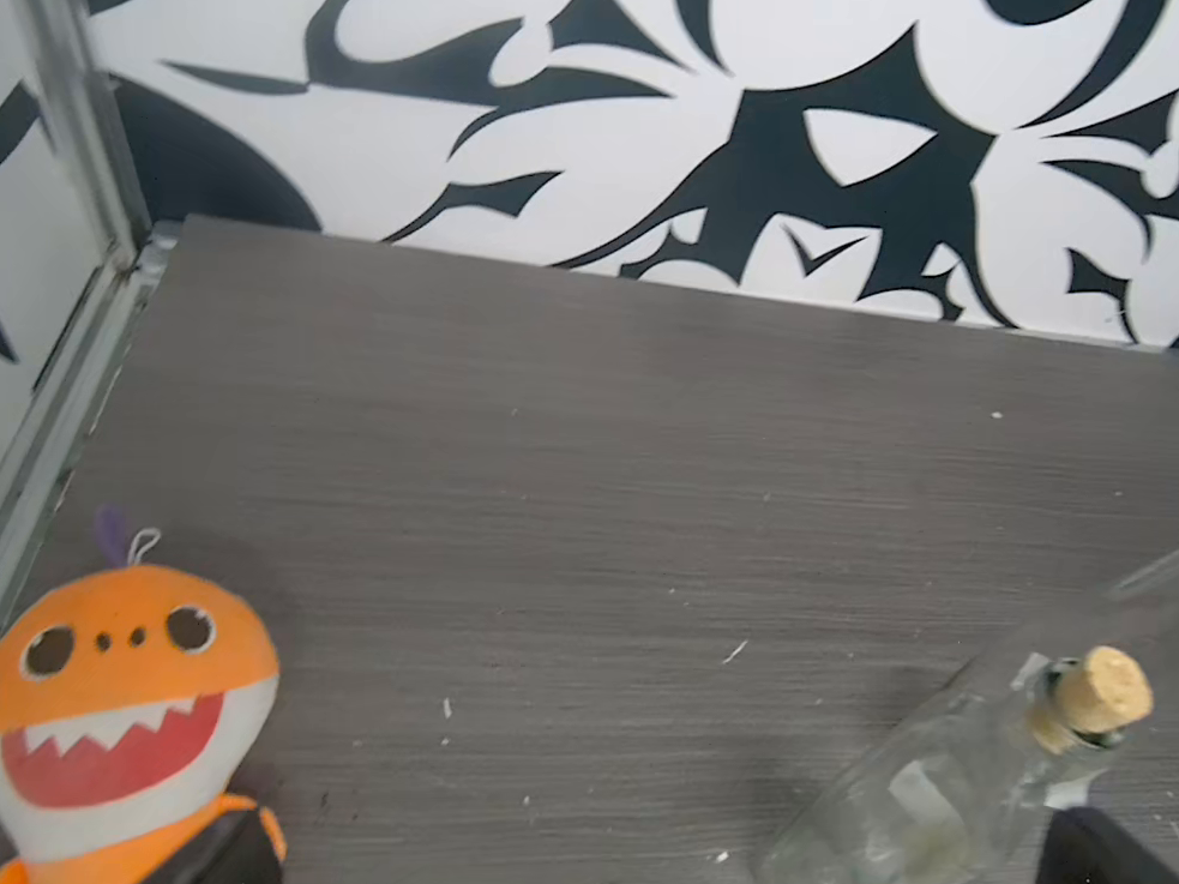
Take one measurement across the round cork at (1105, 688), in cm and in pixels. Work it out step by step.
Real span ≈ 2.8 cm
Opposite edges: (1057, 709), (1142, 672)
Span in the image = √((1142 - 1057)² + (709 - 672)²) = 93 px
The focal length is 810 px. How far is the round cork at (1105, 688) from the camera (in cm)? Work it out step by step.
Depth = focal length · real span / span in the image = 810 · 2.8 / 93 = 24.4 cm
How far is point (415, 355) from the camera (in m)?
0.621
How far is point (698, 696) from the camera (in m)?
0.506
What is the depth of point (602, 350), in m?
0.669
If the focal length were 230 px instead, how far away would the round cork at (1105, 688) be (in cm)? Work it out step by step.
Depth = focal length · real span / span in the image = 230 · 2.8 / 93 = 6.9 cm
